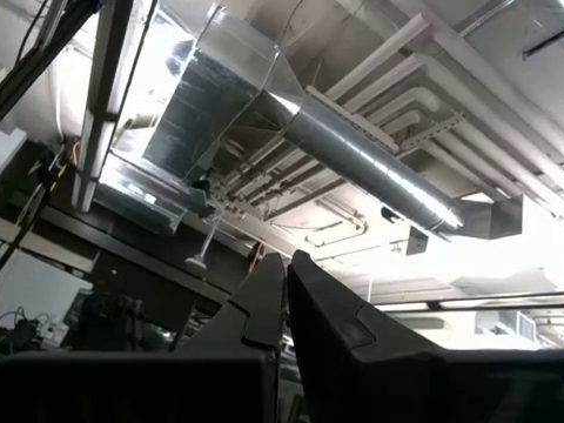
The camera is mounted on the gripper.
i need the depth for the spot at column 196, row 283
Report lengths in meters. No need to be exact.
5.04

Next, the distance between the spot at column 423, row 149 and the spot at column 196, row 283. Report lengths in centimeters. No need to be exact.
334

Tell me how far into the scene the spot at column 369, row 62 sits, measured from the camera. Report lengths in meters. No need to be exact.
2.43

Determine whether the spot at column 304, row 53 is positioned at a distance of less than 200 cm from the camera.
no

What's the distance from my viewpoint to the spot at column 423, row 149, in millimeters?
2963

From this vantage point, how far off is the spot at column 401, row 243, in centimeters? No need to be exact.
395

